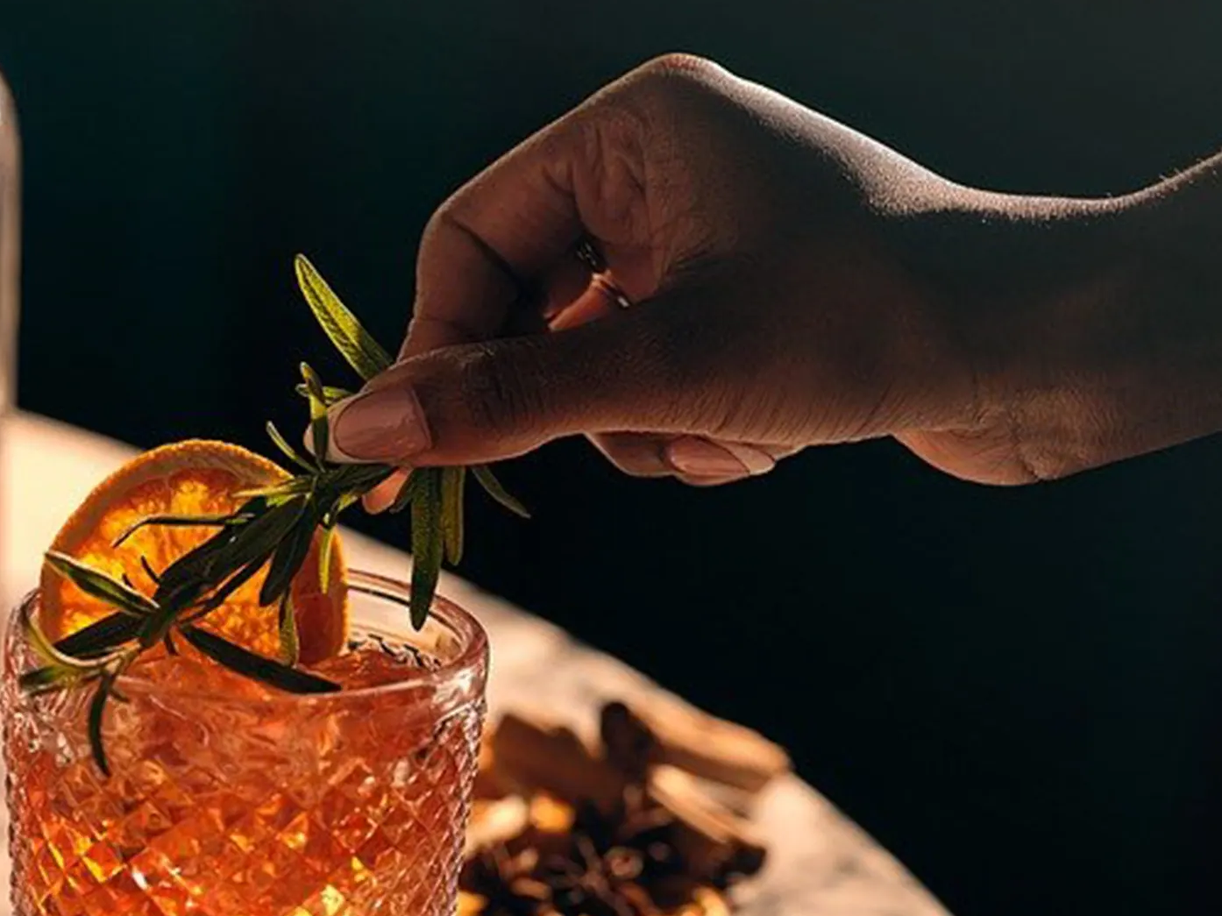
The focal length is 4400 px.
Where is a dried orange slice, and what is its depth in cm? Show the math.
Pixel: (164, 544)
Edges: (75, 514), (345, 595)
Apparent span = sqrt((345 - 75)^2 + (595 - 514)^2) = 282 px
True span ≈ 5.0 cm
Distance from the camera = focal length * true span / apparent span = 4400 * 5.0 / 282 = 78.0 cm
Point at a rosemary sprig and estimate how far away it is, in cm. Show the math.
Pixel: (257, 550)
Edges: (31, 693), (487, 467)
Apparent span = sqrt((487 - 31)^2 + (693 - 467)^2) = 509 px
True span ≈ 8.7 cm
Distance from the camera = focal length * true span / apparent span = 4400 * 8.7 / 509 = 75.2 cm
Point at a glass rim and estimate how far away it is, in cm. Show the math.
Pixel: (352, 693)
Edges: (14, 621), (486, 645)
Apparent span = sqrt((486 - 14)^2 + (645 - 621)^2) = 473 px
True span ≈ 8.5 cm
Distance from the camera = focal length * true span / apparent span = 4400 * 8.5 / 473 = 79.1 cm
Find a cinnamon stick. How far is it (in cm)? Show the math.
Pixel: (703, 742)
Edges: (605, 708), (785, 771)
Apparent span = sqrt((785 - 605)^2 + (771 - 708)^2) = 191 px
True span ≈ 4.5 cm
Distance from the camera = focal length * true span / apparent span = 4400 * 4.5 / 191 = 103.7 cm
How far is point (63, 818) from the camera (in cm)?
77.8
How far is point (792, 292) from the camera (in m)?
0.813
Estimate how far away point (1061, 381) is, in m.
0.853
